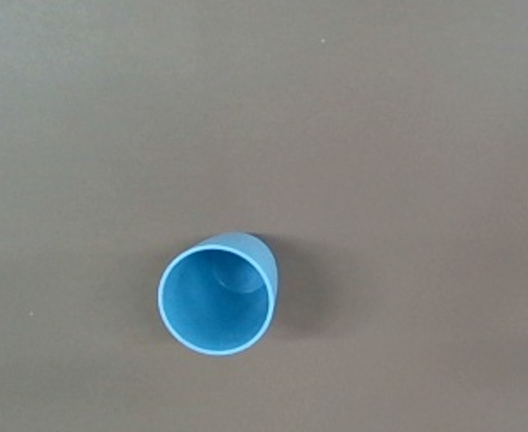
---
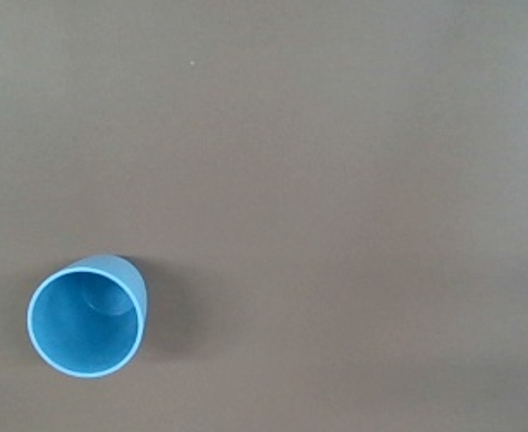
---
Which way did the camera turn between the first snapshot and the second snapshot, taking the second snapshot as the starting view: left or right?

left

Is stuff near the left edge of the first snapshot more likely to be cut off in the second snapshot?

yes

